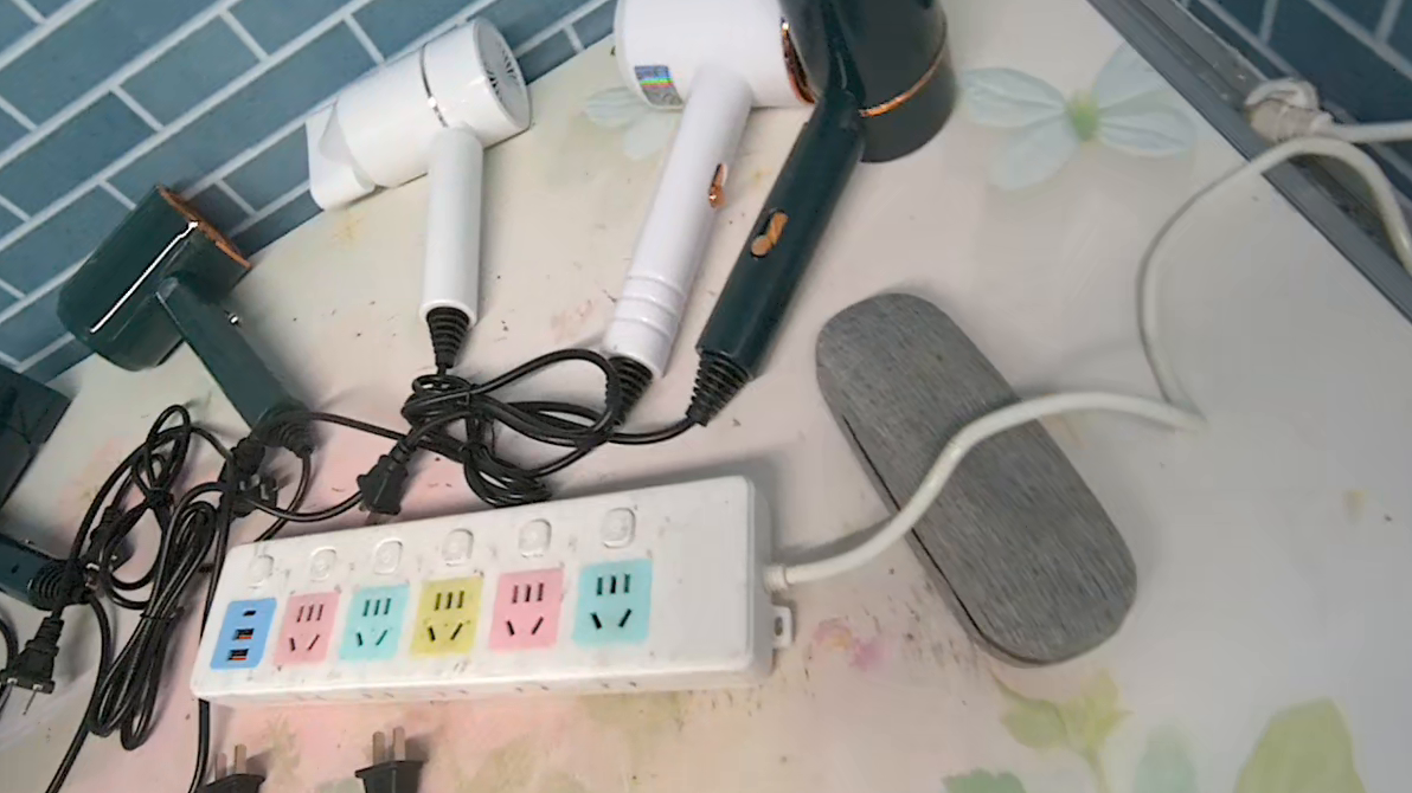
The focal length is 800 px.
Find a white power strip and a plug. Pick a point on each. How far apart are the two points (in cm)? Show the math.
White power strip: pixel (609, 591), depth: about 33.3 cm
Plug: pixel (387, 782), depth: about 35.8 cm
Offset in the image plane: about 13.1 cm
Depth offset = 35.8 - 33.3 = 2.5 cm
Straight-line distance = sqrt(offset in the image plane^2 + depth offset^2) = sqrt(13.1^2 + 2.5^2) = 13.3 cm
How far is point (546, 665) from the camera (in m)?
0.331
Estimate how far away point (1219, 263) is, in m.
0.326
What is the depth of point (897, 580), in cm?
32.2
